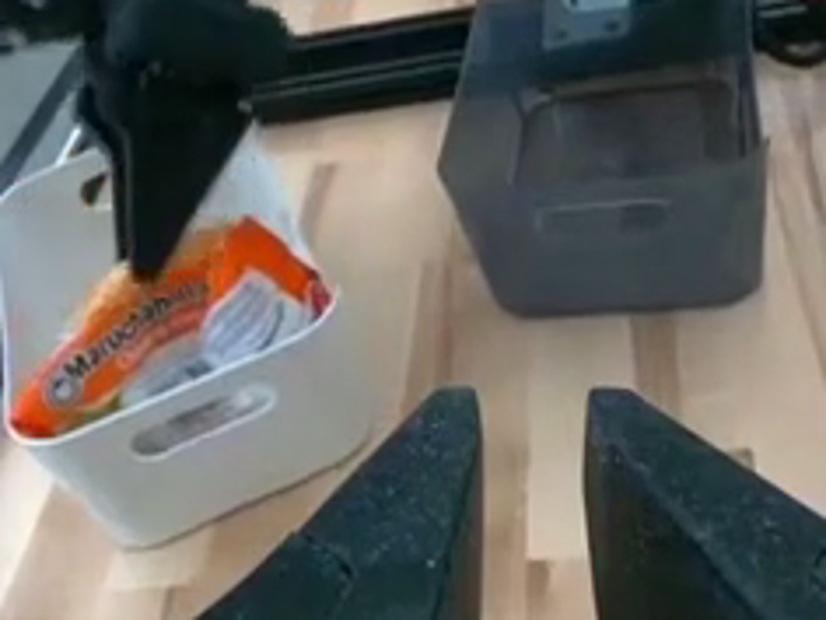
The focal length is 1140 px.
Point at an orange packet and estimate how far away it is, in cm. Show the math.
Position in the image: (236, 295)
Endpoints: (32, 375), (302, 259)
Apparent span = √((302 − 32)² + (375 − 259)²) = 294 px
Actual span ≈ 11.2 cm
Depth = focal length × actual span ÷ apparent span = 1140 × 11.2 ÷ 294 = 43.4 cm
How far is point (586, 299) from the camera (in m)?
0.499
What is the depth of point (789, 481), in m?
0.419
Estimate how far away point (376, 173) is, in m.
0.630
